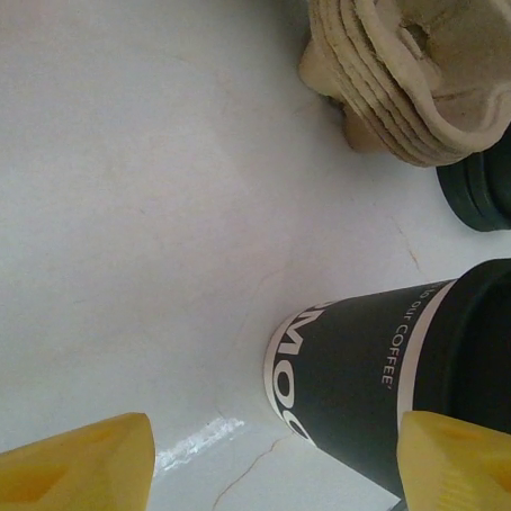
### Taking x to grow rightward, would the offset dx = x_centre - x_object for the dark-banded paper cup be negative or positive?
negative

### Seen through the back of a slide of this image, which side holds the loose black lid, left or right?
left

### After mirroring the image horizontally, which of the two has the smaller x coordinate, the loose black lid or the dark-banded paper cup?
the loose black lid

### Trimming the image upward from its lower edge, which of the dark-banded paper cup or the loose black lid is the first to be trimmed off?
the dark-banded paper cup

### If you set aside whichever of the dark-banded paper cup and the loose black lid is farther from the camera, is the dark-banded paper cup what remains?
yes

